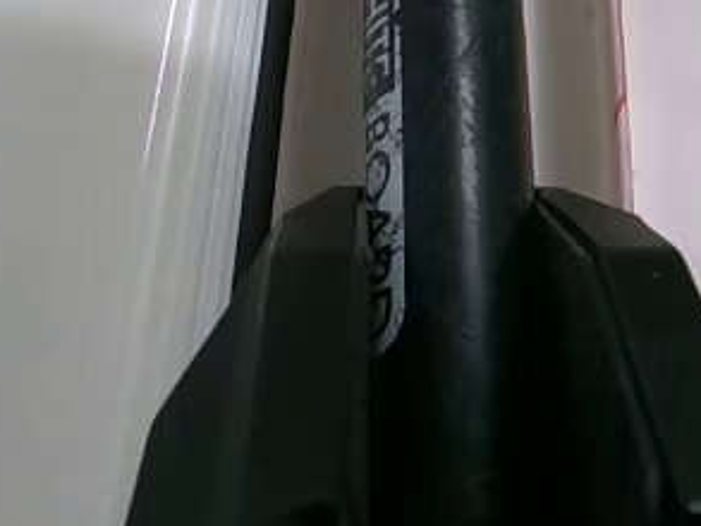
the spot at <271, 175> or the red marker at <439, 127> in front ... the red marker at <439, 127>
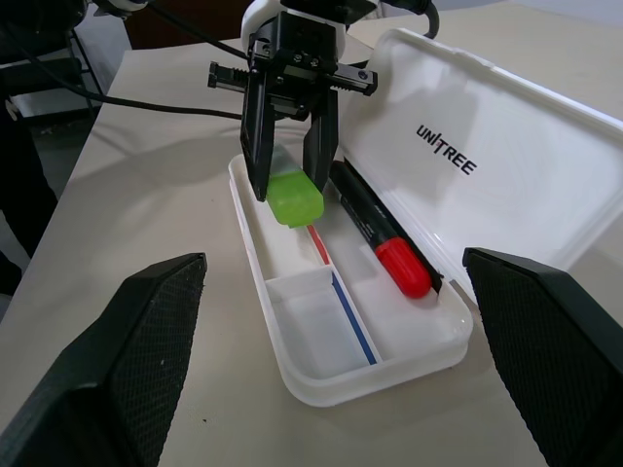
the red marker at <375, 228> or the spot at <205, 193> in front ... the red marker at <375, 228>
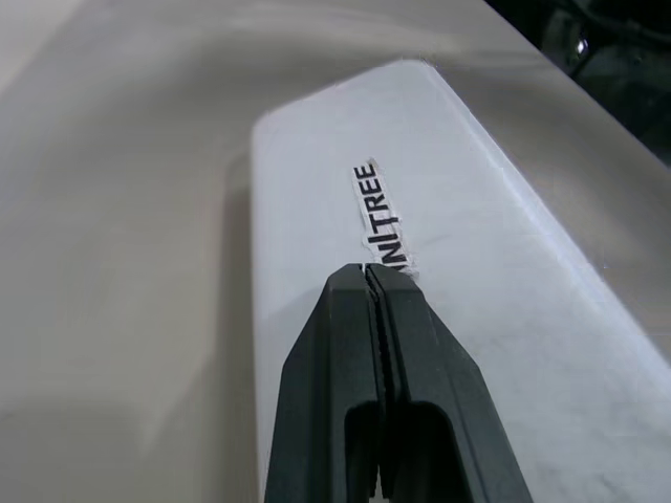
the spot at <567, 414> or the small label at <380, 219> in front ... the spot at <567, 414>
